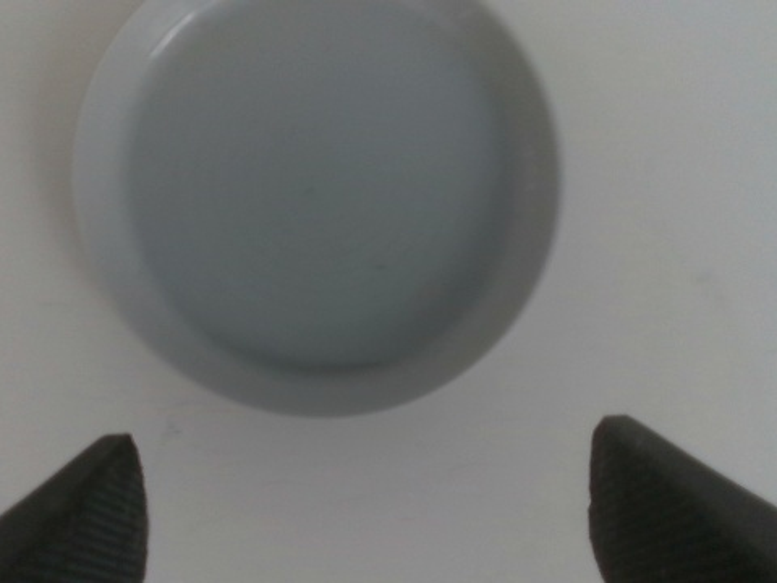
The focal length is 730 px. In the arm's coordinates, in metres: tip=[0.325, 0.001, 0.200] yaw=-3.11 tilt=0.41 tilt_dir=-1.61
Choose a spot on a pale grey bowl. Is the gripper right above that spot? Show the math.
Pale grey bowl: at (314, 195)
Spot straight below the gripper: (351, 390)
Error right in the picture ≈ -0.012 m
Error up in the picture ≈ 0.080 m
Picture right, in the arm's axes = (cos(yaw), sin(yaw)) = (cos(-3.11), sin(-3.11)) = (-1.000, -0.032)
Picture up, in the arm's axes = (-sin(yaw), cos(yaw)) = (0.032, -1.000)
Move = error right × picture right + error up × picture up = -0.012 × (-1.000, -0.032) + 0.080 × (0.032, -1.000) = (0.015, -0.080) m
New position = tip + move = (0.325, 0.001) + (0.015, -0.080) = (0.340, -0.079) m
Length of the move = √(0.015² + (-0.080)²) = 0.081 m
Lined up (within 0.02 m)? 0.081 ≥ 0.02, so no
